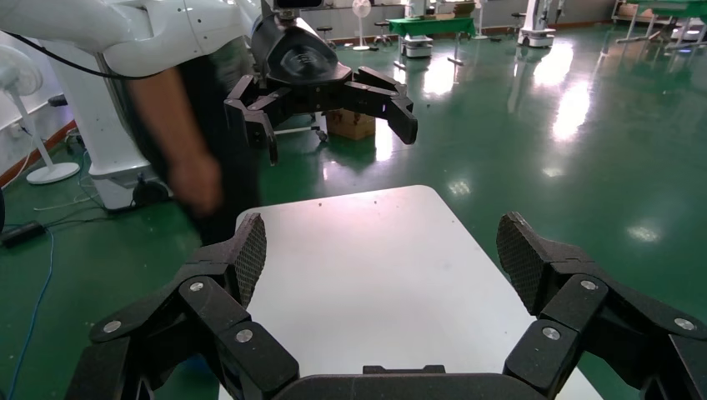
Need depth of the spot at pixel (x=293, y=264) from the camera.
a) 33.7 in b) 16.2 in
a)
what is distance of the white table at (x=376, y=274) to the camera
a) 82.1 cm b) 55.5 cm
a)
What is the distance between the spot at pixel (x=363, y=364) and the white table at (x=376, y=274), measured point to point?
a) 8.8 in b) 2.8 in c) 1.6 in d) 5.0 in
a)
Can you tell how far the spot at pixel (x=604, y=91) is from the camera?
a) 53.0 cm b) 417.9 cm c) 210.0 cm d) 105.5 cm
b)
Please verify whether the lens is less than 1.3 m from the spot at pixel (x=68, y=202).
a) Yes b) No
b)
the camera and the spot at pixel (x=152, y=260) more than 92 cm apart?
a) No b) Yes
b)
